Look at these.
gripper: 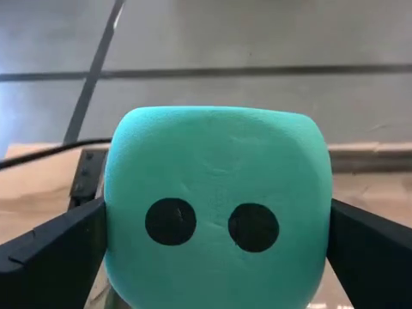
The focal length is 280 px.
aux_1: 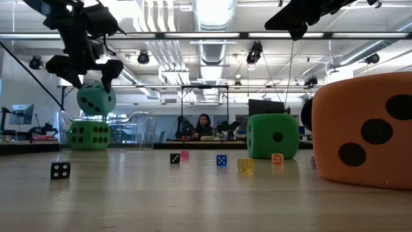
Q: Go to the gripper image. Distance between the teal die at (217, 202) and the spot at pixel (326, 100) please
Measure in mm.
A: 1553 mm
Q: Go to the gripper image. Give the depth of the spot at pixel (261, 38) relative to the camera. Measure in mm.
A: 1784 mm
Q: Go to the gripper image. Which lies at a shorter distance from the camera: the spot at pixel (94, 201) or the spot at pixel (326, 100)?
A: The spot at pixel (94, 201)
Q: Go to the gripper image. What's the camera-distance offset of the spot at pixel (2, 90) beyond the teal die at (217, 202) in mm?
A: 1512 mm
